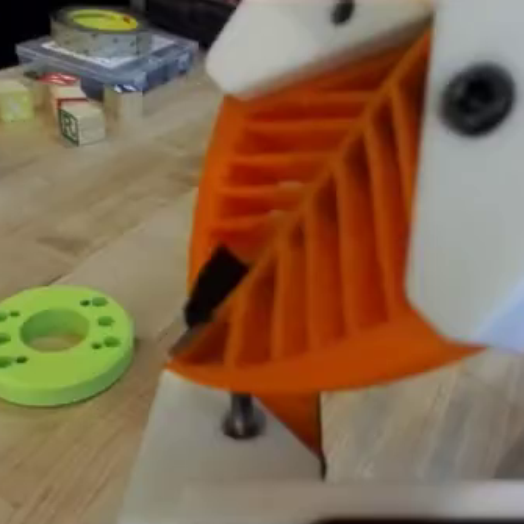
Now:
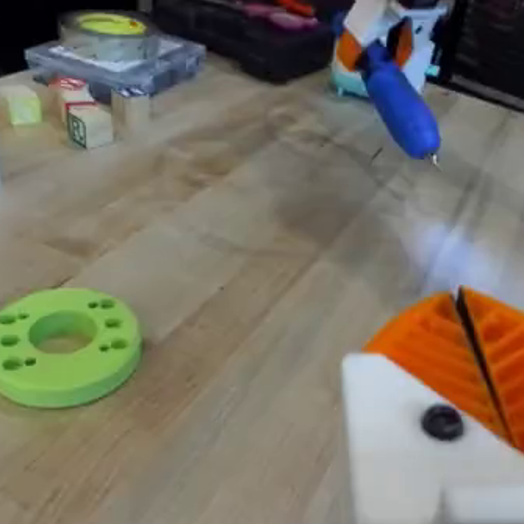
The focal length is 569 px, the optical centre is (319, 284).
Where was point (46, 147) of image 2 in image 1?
[37, 144]
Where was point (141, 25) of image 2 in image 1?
[134, 21]
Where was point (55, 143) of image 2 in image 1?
[46, 139]
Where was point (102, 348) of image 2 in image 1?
[94, 346]
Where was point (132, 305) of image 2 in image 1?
[124, 304]
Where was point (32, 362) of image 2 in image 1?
[23, 360]
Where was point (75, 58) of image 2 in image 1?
[67, 54]
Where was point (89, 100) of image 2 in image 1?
[81, 97]
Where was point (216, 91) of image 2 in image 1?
[208, 88]
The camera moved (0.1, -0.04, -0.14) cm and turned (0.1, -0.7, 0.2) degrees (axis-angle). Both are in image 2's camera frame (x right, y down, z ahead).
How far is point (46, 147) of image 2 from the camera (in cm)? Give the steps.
Match in image 1: (37, 144)
Lens distortion: small
Without the rotation = (37, 144) rotated by (-0.1, 0.7, -0.2) degrees = (45, 147)
Parallax in x = 45 - 46 = -1 px, too small to triangulate
Depth ≈ 55.1 cm
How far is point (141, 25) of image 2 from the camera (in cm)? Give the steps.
Match in image 1: (134, 21)
Lens distortion: small
Without the rotation = (134, 21) rotated by (-0.1, 0.7, -0.2) degrees = (141, 24)
Parallax in y = 24 - 25 = -1 px, too small to triangulate
Depth ≈ 70.7 cm
